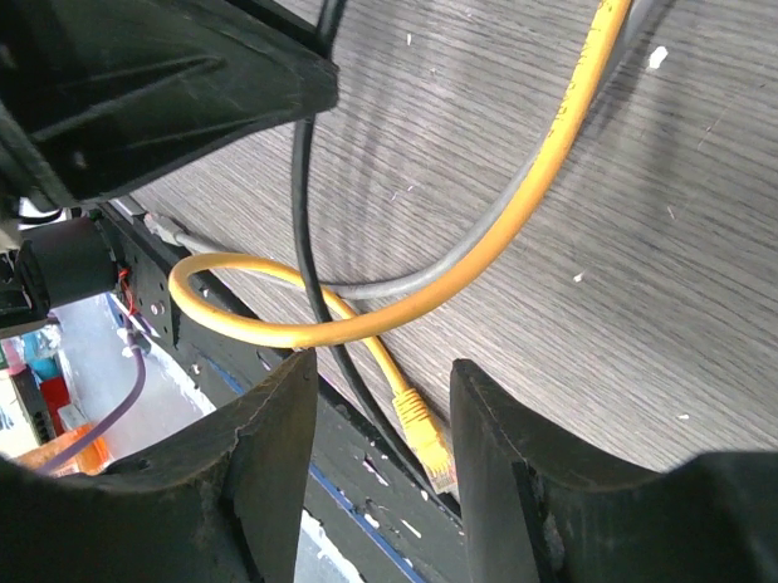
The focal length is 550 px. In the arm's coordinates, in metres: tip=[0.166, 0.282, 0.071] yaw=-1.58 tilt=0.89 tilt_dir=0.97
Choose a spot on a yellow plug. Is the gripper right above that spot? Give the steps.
Yellow plug: at (420, 427)
Spot straight below the gripper: (505, 302)
Gap right in the image ≈ -0.029 m
Gap up in the image ≈ -0.065 m
Image right, in the arm's axes = (cos(yaw), sin(yaw)) = (cos(-1.58), sin(-1.58)) = (-0.009, -1.000)
Image up, in the arm's axes = (-sin(yaw), cos(yaw)) = (1.000, -0.009)
Move = gap right · image right + gap up · image up = -0.029 · (-0.009, -1.000) + (-0.065) · (1.000, -0.009) = (-0.065, 0.030) m
New position = tip + move = (0.166, 0.282) + (-0.065, 0.030) = (0.101, 0.312) m
Distance to move = √((-0.065)² + 0.030²) = 0.072 m
Lined up (within 0.02 m)? 0.072 ≥ 0.02, so no
